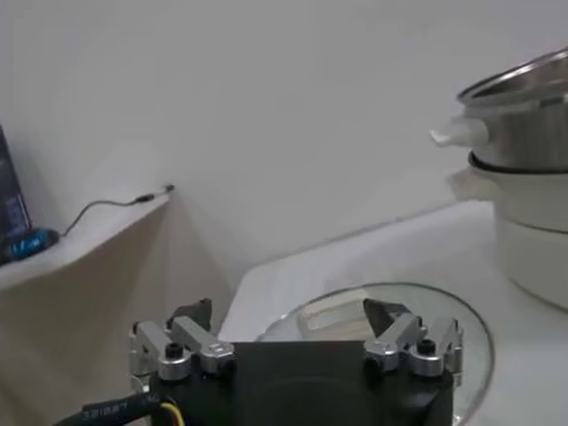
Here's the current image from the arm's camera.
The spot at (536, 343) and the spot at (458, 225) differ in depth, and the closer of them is the spot at (536, 343).
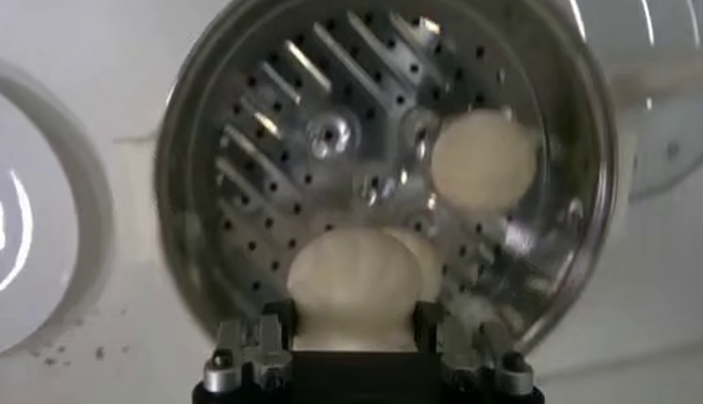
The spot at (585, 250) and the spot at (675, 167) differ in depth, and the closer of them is the spot at (585, 250).
